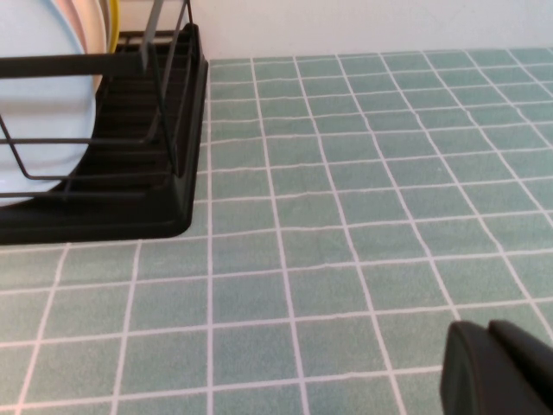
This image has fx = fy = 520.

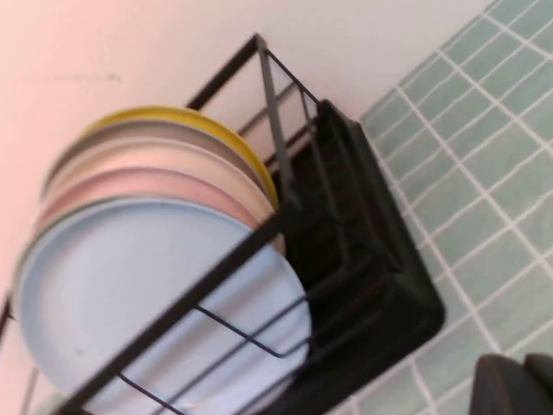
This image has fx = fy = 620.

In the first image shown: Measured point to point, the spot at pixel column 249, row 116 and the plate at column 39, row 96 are 17.5 centimetres apart.
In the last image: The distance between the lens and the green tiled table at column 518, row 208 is 37.3 centimetres.
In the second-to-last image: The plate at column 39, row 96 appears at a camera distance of 33.8 centimetres.
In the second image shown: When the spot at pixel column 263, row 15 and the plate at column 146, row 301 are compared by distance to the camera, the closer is the plate at column 146, row 301.
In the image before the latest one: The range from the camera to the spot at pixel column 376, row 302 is 30.5 centimetres.
